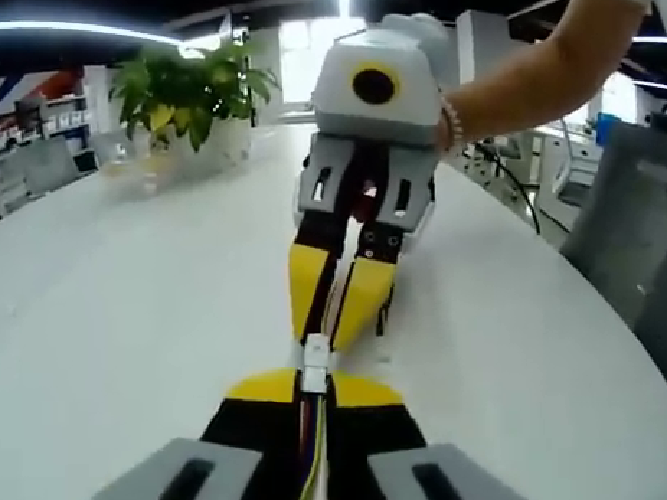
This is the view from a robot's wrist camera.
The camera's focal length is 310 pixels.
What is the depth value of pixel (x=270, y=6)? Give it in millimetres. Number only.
3983
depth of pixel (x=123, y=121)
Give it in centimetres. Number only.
51.2
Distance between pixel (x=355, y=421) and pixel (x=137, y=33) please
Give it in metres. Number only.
6.015
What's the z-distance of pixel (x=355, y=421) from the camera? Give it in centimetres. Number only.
8.1
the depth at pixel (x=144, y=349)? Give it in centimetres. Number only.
17.2
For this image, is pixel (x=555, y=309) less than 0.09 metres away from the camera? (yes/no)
no
